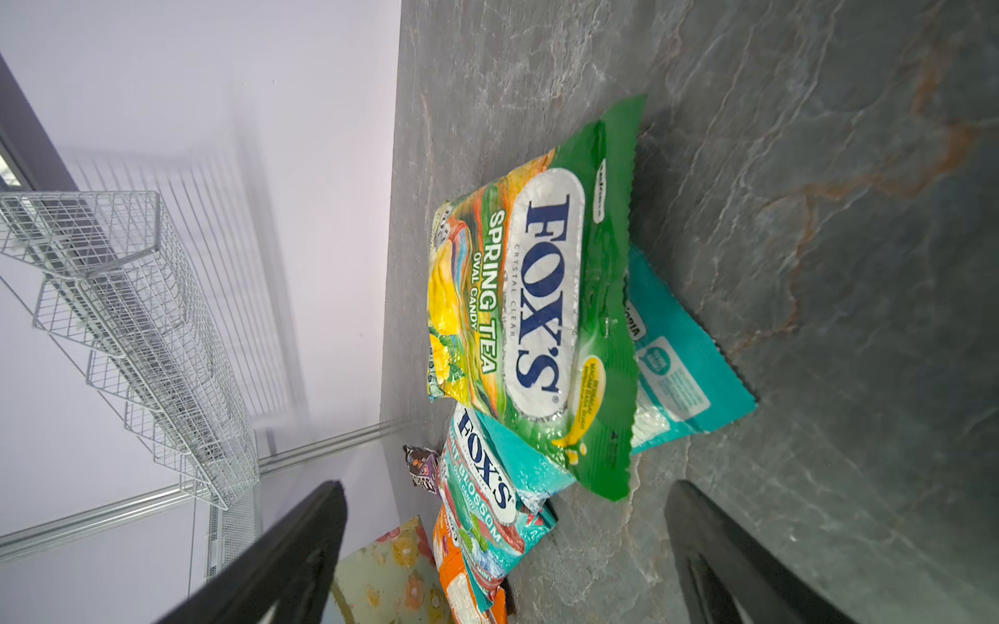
Q: How far is the teal glossy pouch @ column 680, row 378 laterally from where the fingertips are? Use m.
A: Right: 0.067 meters
Q: Homework: in the wrist camera image, how far above or below the gripper axis is the teal glossy pouch @ column 680, row 378? Use m.
A: Up: 0.004 meters
Q: How far should the end effector advance along its axis to be level with the teal glossy pouch @ column 680, row 378? Use m.
A: About 0.046 meters
